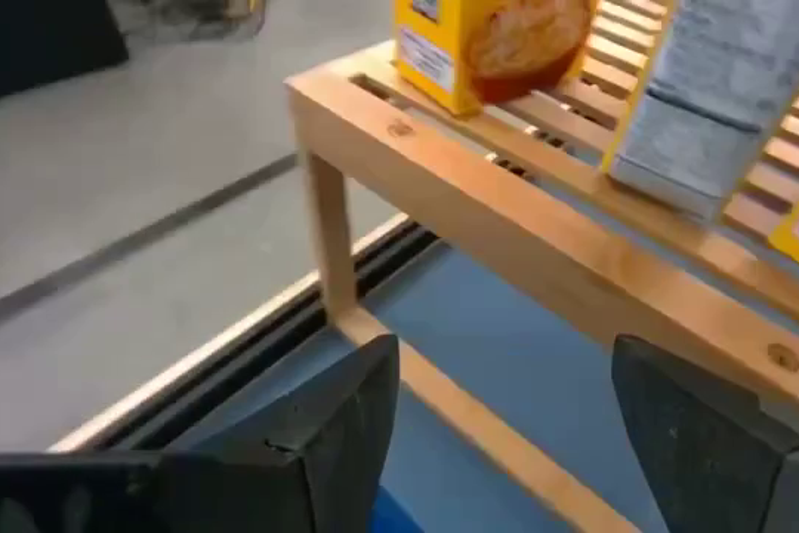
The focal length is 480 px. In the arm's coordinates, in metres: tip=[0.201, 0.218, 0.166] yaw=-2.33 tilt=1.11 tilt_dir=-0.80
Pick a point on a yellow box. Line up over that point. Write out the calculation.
Yellow box: at (484, 49)
Going straight down, the gripper lands at: (504, 372)
Error right in the image ≈ -0.005 m
Error up in the image ≈ 0.114 m
Image right, in the arm's axes = (cos(yaw), sin(yaw)) = (cos(-2.33), sin(-2.33)) = (-0.688, -0.725)
Image up, in the arm's axes = (-sin(yaw), cos(yaw)) = (0.725, -0.688)
Move = error right × image right + error up × image up = -0.005 × (-0.688, -0.725) + 0.114 × (0.725, -0.688) = (0.086, -0.075) m
Target = tip + move = (0.201, 0.218) + (0.086, -0.075) = (0.287, 0.143) m
Length of the move = √(0.086² + (-0.075)²) = 0.114 m
Lined up before the move (within 0.02 m)? 0.114 ≥ 0.02, so no
